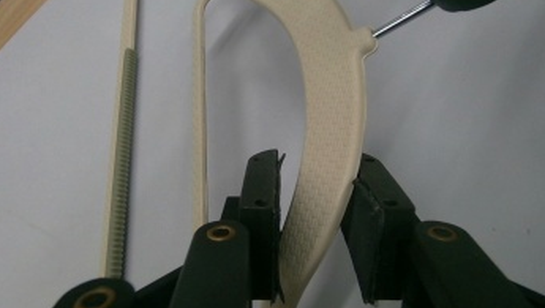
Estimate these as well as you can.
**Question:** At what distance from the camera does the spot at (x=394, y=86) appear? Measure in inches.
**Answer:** roughly 5.7 inches

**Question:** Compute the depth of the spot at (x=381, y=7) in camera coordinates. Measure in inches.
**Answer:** roughly 6.4 inches

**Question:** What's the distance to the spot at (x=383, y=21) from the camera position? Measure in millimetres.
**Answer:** roughly 159 millimetres

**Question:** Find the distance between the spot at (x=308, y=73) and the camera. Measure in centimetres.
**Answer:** roughly 9.2 centimetres

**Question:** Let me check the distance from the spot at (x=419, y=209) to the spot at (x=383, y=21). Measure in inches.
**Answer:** roughly 3.5 inches

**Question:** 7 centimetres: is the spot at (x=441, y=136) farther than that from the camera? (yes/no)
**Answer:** yes

